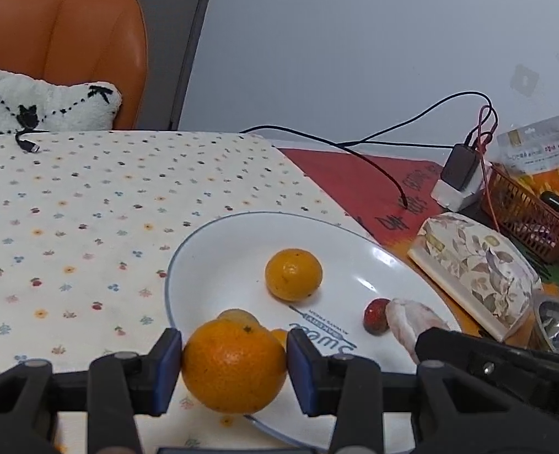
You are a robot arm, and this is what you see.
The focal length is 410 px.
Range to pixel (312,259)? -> approx. 28.9 centimetres
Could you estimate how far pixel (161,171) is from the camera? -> approx. 41.6 centimetres
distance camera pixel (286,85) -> approx. 127.9 centimetres
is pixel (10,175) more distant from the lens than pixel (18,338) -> yes
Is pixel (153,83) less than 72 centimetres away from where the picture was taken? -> no
